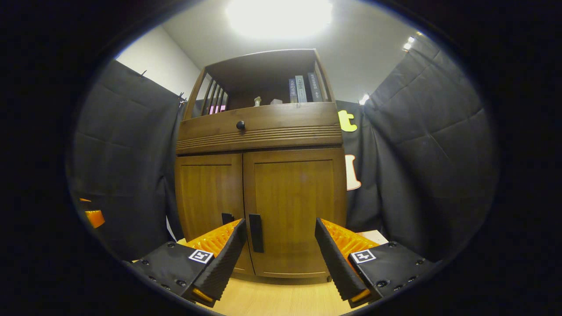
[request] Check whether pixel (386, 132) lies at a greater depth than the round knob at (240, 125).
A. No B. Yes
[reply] B. Yes
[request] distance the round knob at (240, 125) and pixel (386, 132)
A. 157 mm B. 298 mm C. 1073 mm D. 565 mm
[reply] C. 1073 mm
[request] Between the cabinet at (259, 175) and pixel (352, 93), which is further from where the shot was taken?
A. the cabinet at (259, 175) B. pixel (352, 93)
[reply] B. pixel (352, 93)
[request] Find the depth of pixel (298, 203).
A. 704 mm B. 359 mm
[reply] B. 359 mm
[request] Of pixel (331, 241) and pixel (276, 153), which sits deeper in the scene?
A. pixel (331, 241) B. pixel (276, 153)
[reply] B. pixel (276, 153)
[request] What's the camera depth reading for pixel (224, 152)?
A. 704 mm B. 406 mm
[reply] B. 406 mm
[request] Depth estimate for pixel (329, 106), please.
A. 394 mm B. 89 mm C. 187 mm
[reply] A. 394 mm
